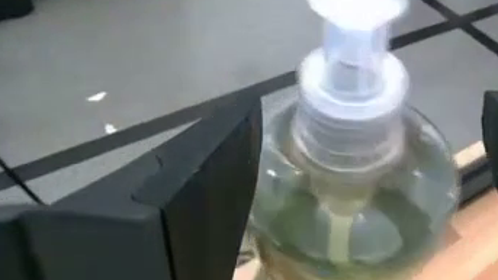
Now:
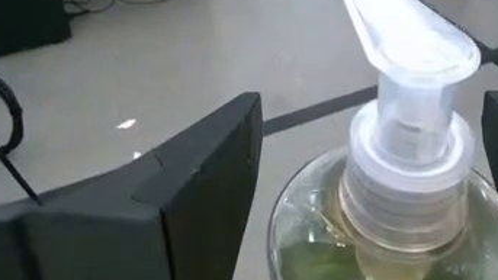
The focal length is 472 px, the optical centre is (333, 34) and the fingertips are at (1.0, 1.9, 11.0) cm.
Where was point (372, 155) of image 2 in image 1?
[319, 92]
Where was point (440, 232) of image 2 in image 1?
[380, 154]
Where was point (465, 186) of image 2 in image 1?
[402, 117]
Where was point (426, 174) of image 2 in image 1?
[364, 104]
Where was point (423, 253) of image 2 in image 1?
[366, 172]
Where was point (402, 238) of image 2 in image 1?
[348, 161]
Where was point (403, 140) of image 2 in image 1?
[345, 76]
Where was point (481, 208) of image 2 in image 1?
[417, 137]
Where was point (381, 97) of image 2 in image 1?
[326, 43]
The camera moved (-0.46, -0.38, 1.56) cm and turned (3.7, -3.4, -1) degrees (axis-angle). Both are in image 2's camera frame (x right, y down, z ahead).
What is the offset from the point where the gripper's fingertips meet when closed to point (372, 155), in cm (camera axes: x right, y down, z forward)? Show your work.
In image 1: (319, 92)
Lens distortion: small
Without the rotation = (319, 92) rotated by (-3.7, 3.4, 1) degrees = (346, 123)
Shift in y = 123 − 155 = -32 px
Pixels from centre = 123 − 34 = 89 px
Depth = (focal length × move down − pixels from centre × move ahead) / shift = (472 × (-0.38) − 89 × 1.56) / (-32) = (-179.36 − 138.84) / (-32) = -318.2 / (-32) = 9.9 cm
Right of the camera = (x − centre x) × depth / focal length = (372 − 333) × 9.9 / 472 = 0.8 cm
Down from the camera = (y − centre y) × depth / focal length = (155 − 34) × 9.9 / 472 = 2.5 cm
From the fingertips = (right, down, depth) − fingertips = (0.8, 2.5, 9.9) − (1.0, 1.9, 11.0) = (-0.2, 0.6, -1.1) cm
Between the fingers? yes
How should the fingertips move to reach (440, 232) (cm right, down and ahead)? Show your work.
In image 1: (380, 154)
Lens distortion: small
Without the rotation = (380, 154) rotated by (-3.7, 3.4, 1) degrees = (407, 189)
Shift in y = 189 − 232 = -43 px
Pixels from centre = 189 − 34 = 155 px
Depth = (focal length × move down − pixels from centre × move ahead) / shift = (472 × (-0.38) − 155 × 1.56) / (-43) = (-179.36 − 241.8) / (-43) = -421.16 / (-43) = 9.8 cm
Right of the camera = (x − centre x) × depth / focal length = (440 − 333) × 9.8 / 472 = 2.2 cm
Down from the camera = (y − centre y) × depth / focal length = (232 − 34) × 9.8 / 472 = 4.1 cm
From the fingertips = (right, down, depth) − fingertips = (2.2, 4.1, 9.8) − (1.0, 1.9, 11.0) = (1.2, 2.2, -1.2) cm
Between the fingers? maybe
